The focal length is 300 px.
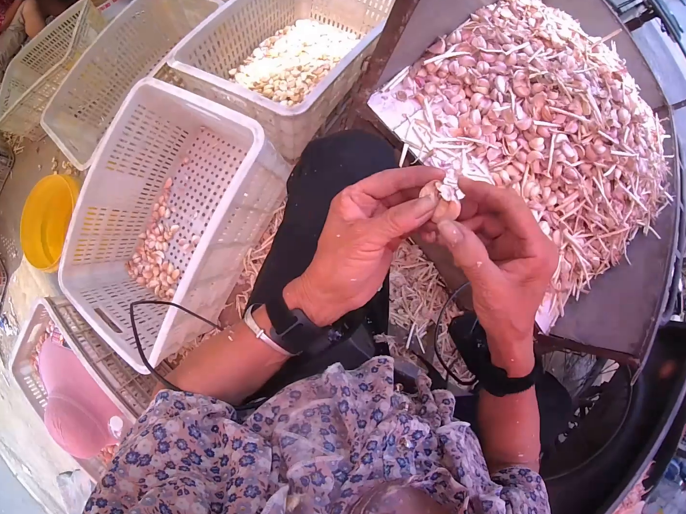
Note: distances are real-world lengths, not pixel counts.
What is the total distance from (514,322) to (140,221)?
2.906ft

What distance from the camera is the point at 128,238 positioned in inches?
26.43

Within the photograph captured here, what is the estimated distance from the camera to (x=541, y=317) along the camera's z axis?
0.485 meters

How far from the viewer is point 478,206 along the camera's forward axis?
198mm

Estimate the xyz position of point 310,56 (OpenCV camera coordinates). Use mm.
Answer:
(-86, -587, 721)

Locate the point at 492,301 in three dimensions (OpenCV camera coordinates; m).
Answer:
(0.095, 0.027, 0.171)

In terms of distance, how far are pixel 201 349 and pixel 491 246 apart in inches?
10.38

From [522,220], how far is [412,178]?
8.3cm

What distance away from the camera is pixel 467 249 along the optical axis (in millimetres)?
175

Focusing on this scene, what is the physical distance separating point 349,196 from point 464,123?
1.158 ft

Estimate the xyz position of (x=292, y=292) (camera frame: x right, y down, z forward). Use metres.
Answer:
(-0.039, 0.028, 0.227)

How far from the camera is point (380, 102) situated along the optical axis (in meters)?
0.430

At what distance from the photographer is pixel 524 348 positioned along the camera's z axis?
185mm

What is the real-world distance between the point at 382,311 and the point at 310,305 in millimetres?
175

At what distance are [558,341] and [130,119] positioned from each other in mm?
997

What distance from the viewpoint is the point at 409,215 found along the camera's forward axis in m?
0.198

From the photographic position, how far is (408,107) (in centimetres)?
44.3

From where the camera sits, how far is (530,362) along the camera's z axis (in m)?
0.194
